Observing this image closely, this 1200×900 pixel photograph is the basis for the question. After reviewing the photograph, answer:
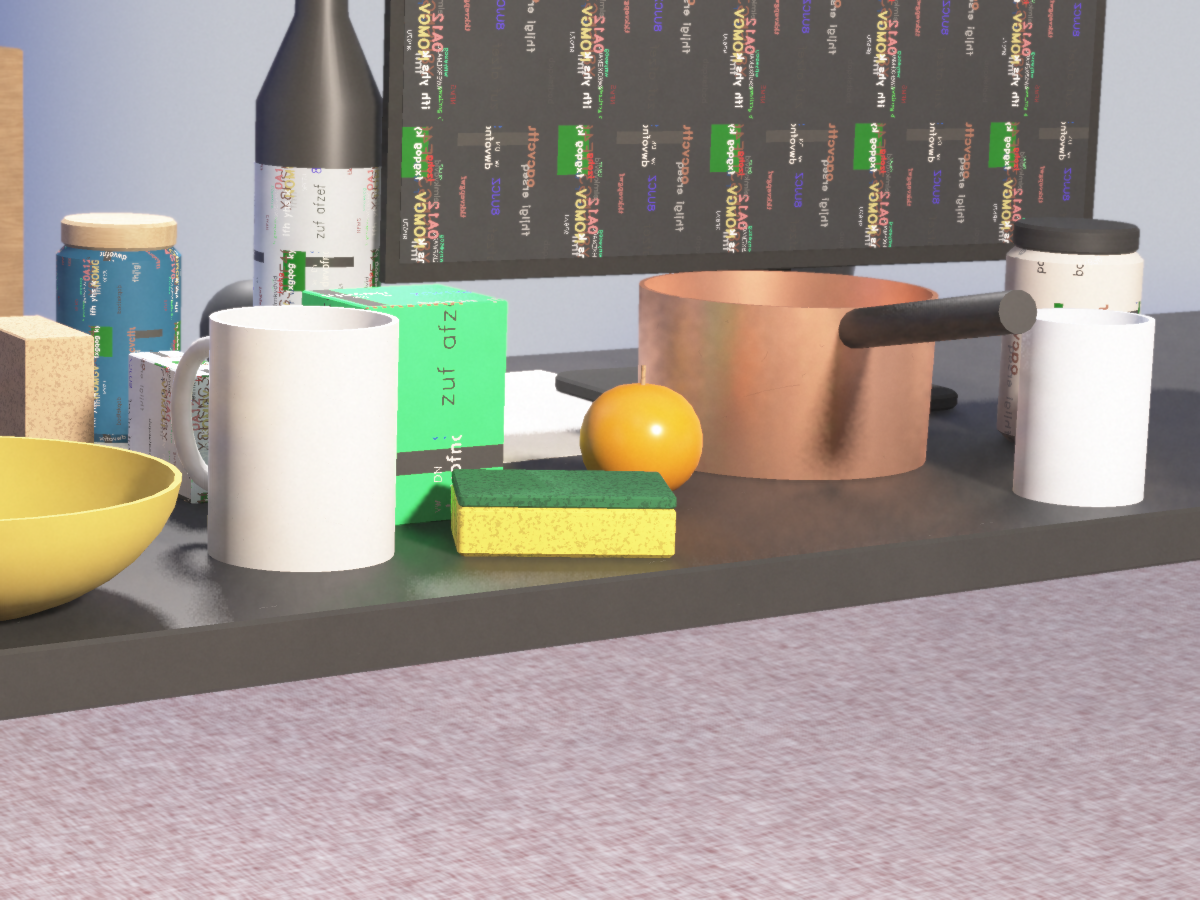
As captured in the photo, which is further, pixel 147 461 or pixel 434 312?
pixel 434 312

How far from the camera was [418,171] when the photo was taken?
171.6cm

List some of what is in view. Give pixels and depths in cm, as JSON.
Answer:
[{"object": "jar", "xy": [119, 300], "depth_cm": 162.0}, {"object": "sponge", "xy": [562, 513], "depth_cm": 137.9}]

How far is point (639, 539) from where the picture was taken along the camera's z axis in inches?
54.54

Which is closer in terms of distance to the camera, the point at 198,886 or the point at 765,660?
the point at 198,886

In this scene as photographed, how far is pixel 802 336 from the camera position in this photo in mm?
1581

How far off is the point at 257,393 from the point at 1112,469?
0.484 meters

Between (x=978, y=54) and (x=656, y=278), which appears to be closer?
(x=656, y=278)

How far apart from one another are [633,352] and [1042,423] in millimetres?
549

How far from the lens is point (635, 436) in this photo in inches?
59.14

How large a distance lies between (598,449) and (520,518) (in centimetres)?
14.3

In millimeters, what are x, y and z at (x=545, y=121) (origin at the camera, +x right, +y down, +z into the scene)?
(-33, -197, 1755)

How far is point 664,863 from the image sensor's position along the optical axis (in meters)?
3.888

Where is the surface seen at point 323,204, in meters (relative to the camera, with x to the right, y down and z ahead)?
(-0.161, -0.143, 1.703)

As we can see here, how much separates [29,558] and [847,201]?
83.0cm

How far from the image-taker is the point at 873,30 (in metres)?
1.867

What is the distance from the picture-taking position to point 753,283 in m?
1.741

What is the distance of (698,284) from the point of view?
67.98 inches
